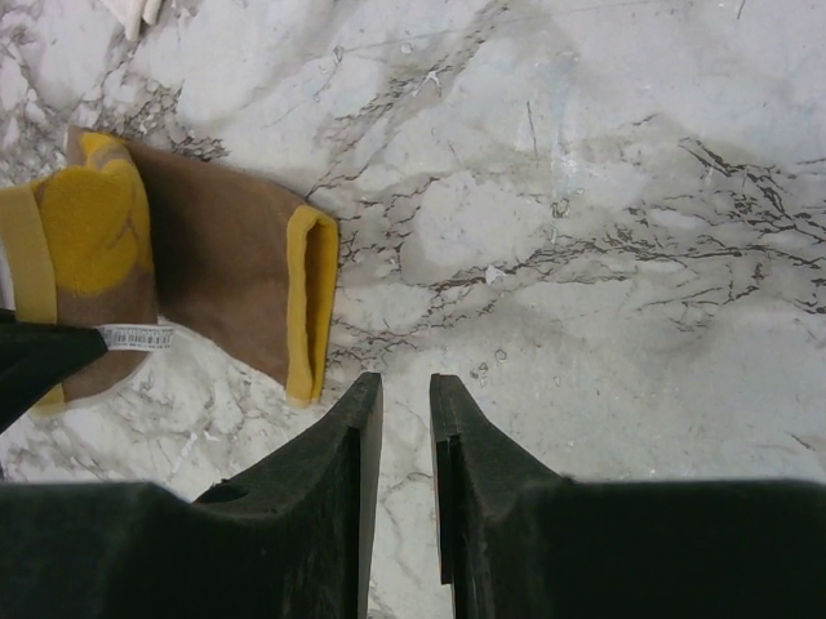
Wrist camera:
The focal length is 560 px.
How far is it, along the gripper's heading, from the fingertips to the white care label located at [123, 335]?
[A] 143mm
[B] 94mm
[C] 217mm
[B] 94mm

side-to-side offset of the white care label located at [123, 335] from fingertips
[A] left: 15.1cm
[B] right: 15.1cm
[A] left: 15.1cm

